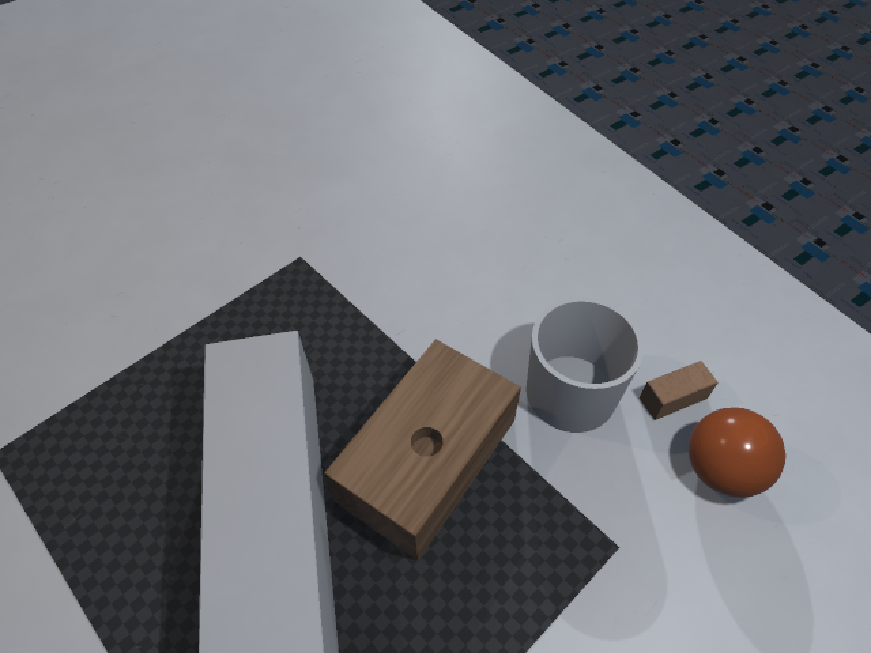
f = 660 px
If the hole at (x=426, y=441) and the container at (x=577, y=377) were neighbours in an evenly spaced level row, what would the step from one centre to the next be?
5.5 inches
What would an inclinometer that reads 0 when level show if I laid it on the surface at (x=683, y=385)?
1°
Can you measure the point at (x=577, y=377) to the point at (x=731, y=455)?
5.5 inches
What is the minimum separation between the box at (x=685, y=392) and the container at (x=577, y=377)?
0.7 inches
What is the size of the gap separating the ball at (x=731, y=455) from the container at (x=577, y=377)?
2.2 inches
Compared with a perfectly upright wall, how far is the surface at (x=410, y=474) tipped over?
90°
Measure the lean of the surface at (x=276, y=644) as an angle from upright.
90°
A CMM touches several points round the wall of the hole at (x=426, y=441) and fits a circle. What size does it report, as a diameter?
0.9 inches
